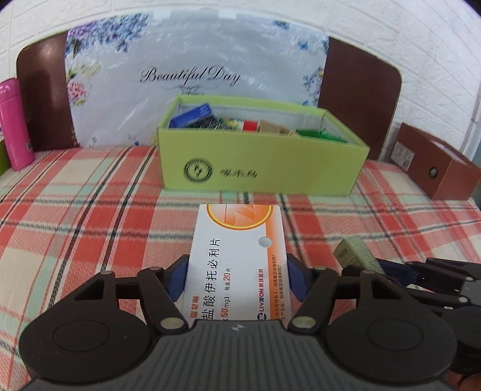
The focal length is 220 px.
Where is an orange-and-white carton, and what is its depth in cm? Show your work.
Location: (237, 278)
Opposite edges: (188, 264), (286, 263)
Size in the image = sqrt((286 - 188)^2 + (264 - 263)^2) = 98 px
Actual size: about 6.2 cm
Depth = focal length * actual size / size in the image = 220 * 6.2 / 98 = 13.9 cm
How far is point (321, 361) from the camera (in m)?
0.043
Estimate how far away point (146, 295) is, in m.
0.074
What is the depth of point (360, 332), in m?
0.050
